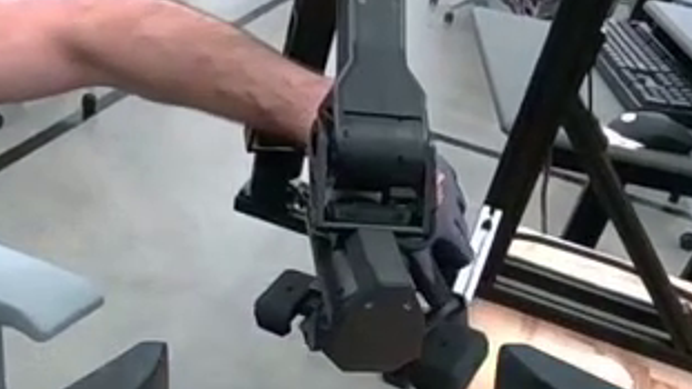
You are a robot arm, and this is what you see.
Q: Is the spot at pixel column 101, row 138 or the spot at pixel column 190, row 274 the nearer one? Format: JSON
A: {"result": "spot at pixel column 190, row 274"}
Q: So how far is the spot at pixel column 45, row 234 from the spot at pixel column 234, row 145? [m] Format: JSON
A: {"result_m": 0.98}
Q: dist the spot at pixel column 32, row 16 to the spot at pixel column 190, row 274? [m] Format: JSON
A: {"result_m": 1.68}
Q: hey which is further back, the spot at pixel column 32, row 16 or the spot at pixel column 45, row 234
Format: JSON
A: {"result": "spot at pixel column 45, row 234"}
Q: So how far away from us is the spot at pixel column 670, row 34 in this picture? [m] Format: JSON
A: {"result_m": 1.44}
Q: Please report the distance between the lens and the spot at pixel column 234, row 145. [m] Format: JSON
A: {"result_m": 2.98}
Q: What's the depth to the spot at pixel column 285, row 374? [m] Format: JSON
A: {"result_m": 1.89}
Q: Can you estimate how far the spot at pixel column 285, row 374 is from the spot at pixel column 670, row 34? [m] Format: JSON
A: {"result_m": 1.17}
